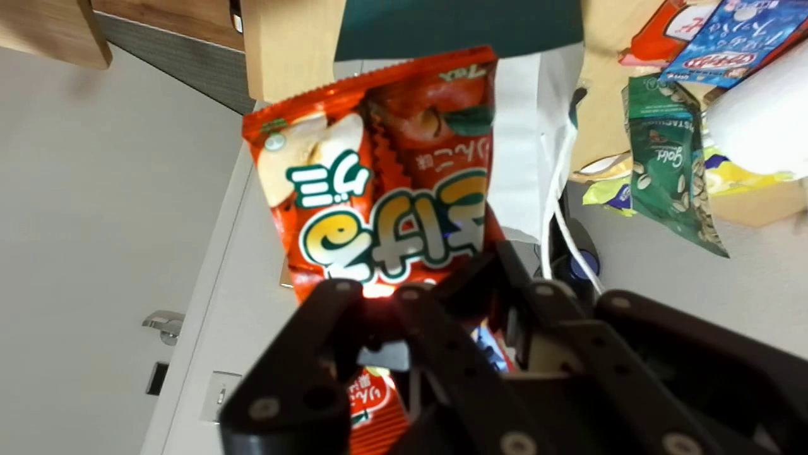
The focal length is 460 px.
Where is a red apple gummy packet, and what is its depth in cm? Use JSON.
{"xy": [371, 150], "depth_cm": 14.4}
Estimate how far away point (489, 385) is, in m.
0.083
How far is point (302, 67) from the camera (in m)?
0.621
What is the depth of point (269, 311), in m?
1.197
